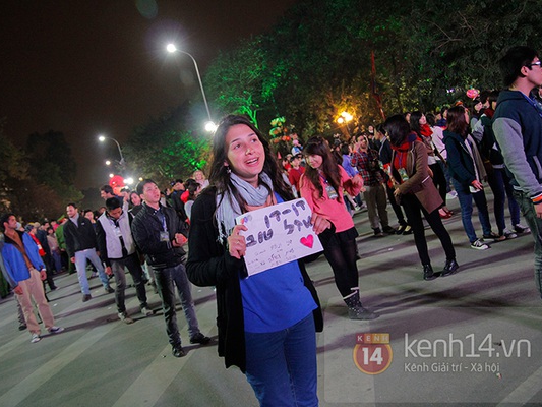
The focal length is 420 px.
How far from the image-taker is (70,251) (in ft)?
36.3

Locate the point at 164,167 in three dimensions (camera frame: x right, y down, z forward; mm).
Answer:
(-15576, -5270, 61027)

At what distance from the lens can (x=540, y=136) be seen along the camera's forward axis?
3.51 metres

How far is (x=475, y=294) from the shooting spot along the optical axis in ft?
15.9

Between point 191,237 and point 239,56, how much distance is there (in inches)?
1641

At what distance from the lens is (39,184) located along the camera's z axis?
190ft

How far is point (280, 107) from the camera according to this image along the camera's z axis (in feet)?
145

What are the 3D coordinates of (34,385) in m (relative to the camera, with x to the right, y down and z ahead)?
(-3.22, 2.47, 5.65)

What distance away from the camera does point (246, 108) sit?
42418mm

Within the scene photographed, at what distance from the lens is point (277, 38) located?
39.6m

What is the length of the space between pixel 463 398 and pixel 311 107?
39655 millimetres

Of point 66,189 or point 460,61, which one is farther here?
point 66,189

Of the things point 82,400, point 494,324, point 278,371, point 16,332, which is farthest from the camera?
point 16,332

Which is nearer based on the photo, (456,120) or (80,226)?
(456,120)

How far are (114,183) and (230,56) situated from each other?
97.2 ft

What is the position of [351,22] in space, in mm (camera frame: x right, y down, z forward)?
(6261, -14093, 33044)

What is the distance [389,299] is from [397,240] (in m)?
3.32

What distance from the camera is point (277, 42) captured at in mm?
39713

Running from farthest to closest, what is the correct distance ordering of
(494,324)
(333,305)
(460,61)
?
(460,61)
(333,305)
(494,324)

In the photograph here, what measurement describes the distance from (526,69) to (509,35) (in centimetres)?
1562

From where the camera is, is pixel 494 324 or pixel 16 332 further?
pixel 16 332

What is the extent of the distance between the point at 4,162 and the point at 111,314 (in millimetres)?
35649

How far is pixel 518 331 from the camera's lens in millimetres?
3810
